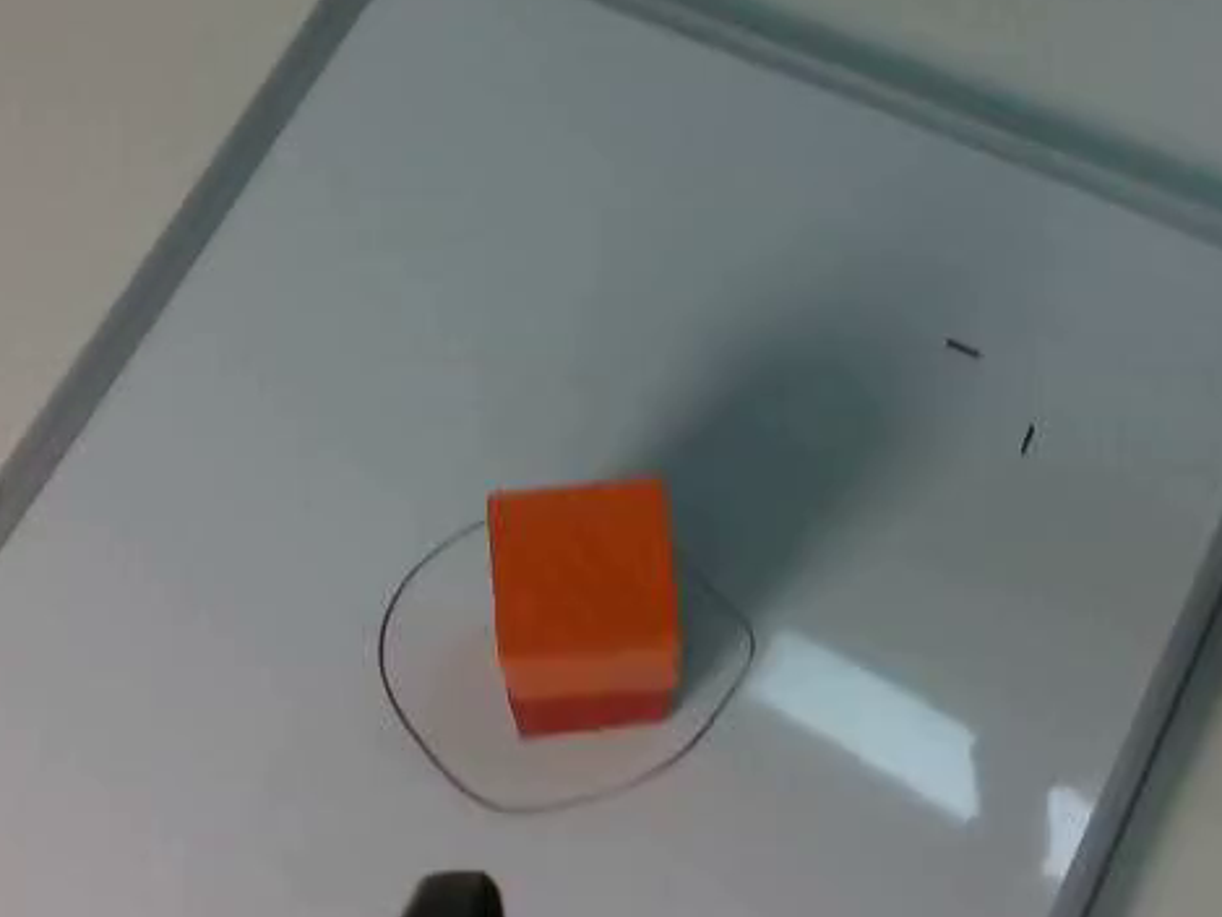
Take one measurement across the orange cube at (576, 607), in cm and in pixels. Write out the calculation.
Actual size ≈ 4.8 cm
Edges: (496, 616), (675, 598)
Apparent size = sqrt((675 - 496)^2 + (616 - 598)^2) = 180 px
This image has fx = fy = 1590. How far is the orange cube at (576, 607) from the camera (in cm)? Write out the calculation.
Depth = focal length * actual size / apparent size = 1590 * 4.8 / 180 = 42.4 cm
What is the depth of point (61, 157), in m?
0.614
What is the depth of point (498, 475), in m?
0.551
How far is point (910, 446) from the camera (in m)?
0.547
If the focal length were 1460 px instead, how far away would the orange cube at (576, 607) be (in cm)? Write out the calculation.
Depth = focal length * actual size / apparent size = 1460 * 4.8 / 180 = 38.9 cm
